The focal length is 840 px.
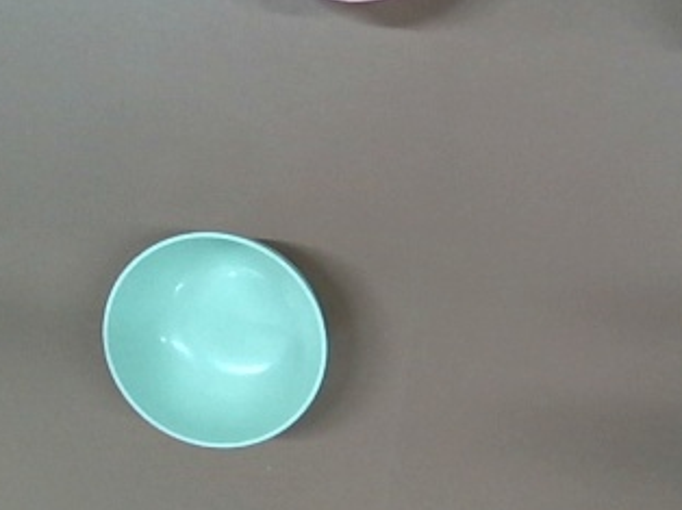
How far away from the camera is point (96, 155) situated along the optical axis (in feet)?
1.82

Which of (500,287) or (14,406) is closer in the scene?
(500,287)

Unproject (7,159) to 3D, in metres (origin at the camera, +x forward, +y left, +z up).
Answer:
(0.565, 0.210, 0.061)

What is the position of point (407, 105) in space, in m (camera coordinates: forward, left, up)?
(0.517, -0.042, 0.092)

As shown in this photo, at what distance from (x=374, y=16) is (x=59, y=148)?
0.712 ft

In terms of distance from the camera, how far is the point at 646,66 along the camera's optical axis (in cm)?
48.9

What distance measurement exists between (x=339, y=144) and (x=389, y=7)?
0.287 ft

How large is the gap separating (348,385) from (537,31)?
0.840 ft

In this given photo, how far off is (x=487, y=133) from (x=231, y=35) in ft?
0.55

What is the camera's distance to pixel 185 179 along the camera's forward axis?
55.0cm

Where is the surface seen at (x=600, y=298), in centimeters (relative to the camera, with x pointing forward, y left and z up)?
(52.2, -16.6, -2.8)

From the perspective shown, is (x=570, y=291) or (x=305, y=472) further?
(x=305, y=472)

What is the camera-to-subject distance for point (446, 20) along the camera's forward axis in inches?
19.78

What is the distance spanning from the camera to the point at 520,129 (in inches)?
20.02

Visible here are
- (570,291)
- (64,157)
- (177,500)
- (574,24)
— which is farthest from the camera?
(177,500)

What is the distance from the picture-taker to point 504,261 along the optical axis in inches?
20.75

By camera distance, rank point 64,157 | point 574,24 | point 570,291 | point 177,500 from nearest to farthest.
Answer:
point 574,24 < point 570,291 < point 64,157 < point 177,500

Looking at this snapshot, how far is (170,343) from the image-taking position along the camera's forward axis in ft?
1.85

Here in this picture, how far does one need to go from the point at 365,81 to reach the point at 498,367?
0.20 m

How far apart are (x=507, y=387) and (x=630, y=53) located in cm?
22.5

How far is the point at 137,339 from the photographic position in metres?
0.55

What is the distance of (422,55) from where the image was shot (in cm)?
50.9
